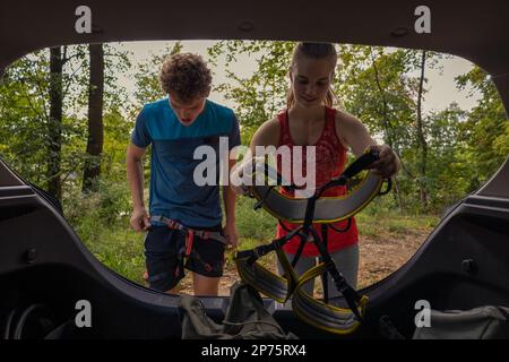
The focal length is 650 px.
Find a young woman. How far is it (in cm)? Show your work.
Position in the image: (329, 149)
Edges: (309, 43), (336, 294)
Span in pixels = √((336 − 309)² + (294 − 43)²) = 252 px
Physical span ≈ 105.4 cm
Distance from the camera = focal length × physical span ÷ span in pixels = 650 × 105.4 ÷ 252 = 271.9 cm
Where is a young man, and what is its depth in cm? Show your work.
Position in the image: (177, 182)
Edges: (181, 55), (195, 293)
Span in pixels = √((195 − 181)² + (293 − 55)²) = 238 px
Physical span ≈ 117.7 cm
Distance from the camera = focal length × physical span ÷ span in pixels = 650 × 117.7 ÷ 238 = 321.4 cm
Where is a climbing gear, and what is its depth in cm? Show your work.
Position in the image: (305, 231)
Edges: (303, 319), (319, 188)
Span in pixels = √((319 − 303)² + (319 − 188)²) = 132 px
Physical span ≈ 47.7 cm
Distance from the camera = focal length × physical span ÷ span in pixels = 650 × 47.7 ÷ 132 = 234.9 cm
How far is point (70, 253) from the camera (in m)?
2.784
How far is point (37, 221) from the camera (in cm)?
264.3
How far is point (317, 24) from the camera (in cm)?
241.7
